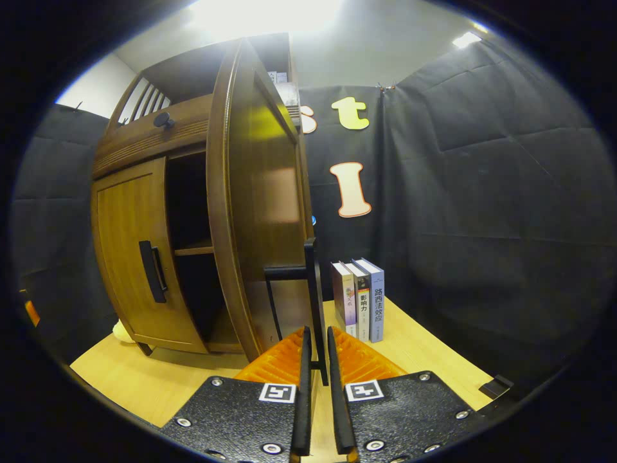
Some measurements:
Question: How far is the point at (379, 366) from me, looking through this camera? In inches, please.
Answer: 3.0

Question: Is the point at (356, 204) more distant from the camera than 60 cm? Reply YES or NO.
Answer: YES

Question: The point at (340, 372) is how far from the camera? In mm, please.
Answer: 77

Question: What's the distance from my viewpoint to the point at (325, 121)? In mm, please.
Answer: 983

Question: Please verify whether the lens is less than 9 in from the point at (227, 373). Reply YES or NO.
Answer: NO

